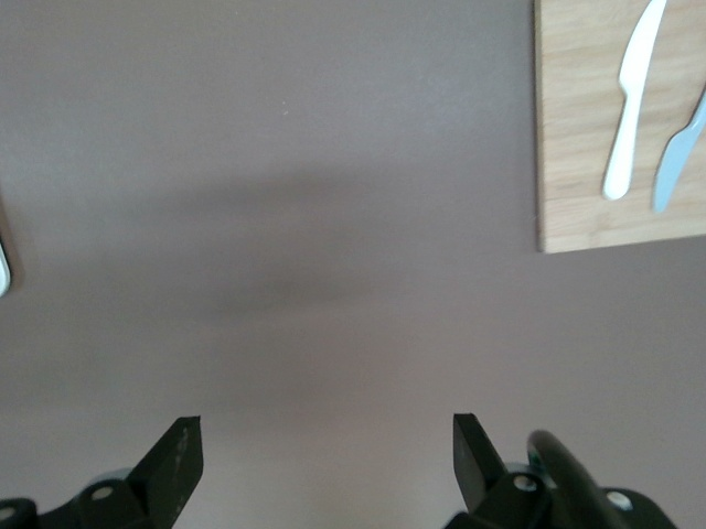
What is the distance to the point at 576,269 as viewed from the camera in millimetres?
445

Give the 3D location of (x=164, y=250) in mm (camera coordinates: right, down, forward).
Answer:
(-201, -16, 448)

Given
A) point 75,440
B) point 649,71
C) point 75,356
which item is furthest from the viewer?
point 75,440

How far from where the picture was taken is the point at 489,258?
17.47 inches

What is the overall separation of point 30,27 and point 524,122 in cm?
46.7

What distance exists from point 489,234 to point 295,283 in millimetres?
209

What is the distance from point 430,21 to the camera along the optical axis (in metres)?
0.38

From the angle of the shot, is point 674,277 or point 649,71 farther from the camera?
point 674,277

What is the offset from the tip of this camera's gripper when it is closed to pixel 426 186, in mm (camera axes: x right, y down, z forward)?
(81, -139, 260)

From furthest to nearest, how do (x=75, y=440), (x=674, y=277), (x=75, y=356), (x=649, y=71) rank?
(x=75, y=440) > (x=75, y=356) > (x=674, y=277) > (x=649, y=71)

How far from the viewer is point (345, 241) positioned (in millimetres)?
442

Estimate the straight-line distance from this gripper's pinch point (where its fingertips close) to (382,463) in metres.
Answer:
0.40

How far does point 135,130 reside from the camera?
41.4 cm

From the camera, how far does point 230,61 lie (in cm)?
39.4

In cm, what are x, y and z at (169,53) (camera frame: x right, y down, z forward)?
(-17.3, -19.8, 39.3)

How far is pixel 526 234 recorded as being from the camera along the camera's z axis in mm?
436

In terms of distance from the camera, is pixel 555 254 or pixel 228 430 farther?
pixel 228 430

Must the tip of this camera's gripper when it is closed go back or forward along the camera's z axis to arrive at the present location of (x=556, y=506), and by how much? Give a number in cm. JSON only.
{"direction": "back", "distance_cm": 6.6}

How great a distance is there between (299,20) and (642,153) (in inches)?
13.57

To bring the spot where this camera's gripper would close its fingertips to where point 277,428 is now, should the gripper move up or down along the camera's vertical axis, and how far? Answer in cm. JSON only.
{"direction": "down", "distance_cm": 13.4}

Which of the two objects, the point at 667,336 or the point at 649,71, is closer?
the point at 649,71

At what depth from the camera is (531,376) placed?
482 millimetres

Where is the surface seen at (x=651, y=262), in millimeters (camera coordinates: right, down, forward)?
(309, -4, 442)

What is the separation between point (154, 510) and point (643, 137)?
0.47 metres

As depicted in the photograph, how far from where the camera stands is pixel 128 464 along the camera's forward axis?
53.0cm

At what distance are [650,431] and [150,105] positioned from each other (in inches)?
25.81

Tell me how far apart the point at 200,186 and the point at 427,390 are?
33.3 cm
